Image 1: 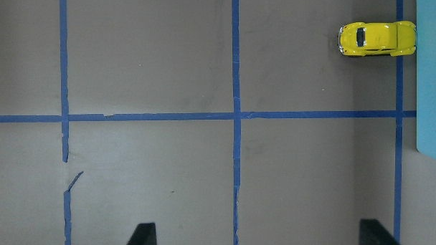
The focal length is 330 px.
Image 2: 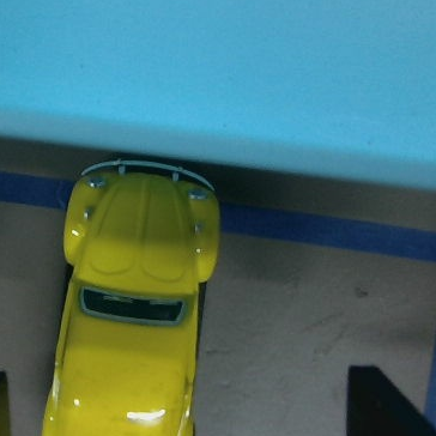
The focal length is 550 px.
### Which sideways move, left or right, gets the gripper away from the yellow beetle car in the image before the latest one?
left

